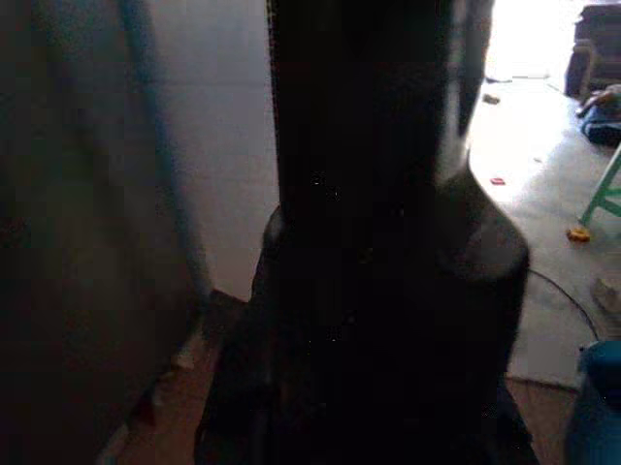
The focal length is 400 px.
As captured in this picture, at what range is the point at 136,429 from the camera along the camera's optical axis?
0.89 meters

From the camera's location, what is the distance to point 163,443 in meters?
0.86

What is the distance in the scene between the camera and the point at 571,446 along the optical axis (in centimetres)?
79.8

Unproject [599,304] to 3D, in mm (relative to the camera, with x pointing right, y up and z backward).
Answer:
(836, -205, -1155)

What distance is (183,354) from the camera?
1034mm

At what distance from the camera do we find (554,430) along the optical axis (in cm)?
85.2

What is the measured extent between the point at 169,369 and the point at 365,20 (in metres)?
1.08

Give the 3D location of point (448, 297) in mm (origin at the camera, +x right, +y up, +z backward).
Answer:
(18, -9, -54)

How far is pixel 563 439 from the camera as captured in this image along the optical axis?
83.9cm

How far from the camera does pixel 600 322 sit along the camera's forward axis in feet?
3.60

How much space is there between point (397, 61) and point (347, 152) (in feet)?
0.04

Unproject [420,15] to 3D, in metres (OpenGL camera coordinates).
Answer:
(0.014, 0.030, -0.053)

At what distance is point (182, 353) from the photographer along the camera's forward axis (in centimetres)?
103.4

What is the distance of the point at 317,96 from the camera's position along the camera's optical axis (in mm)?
54
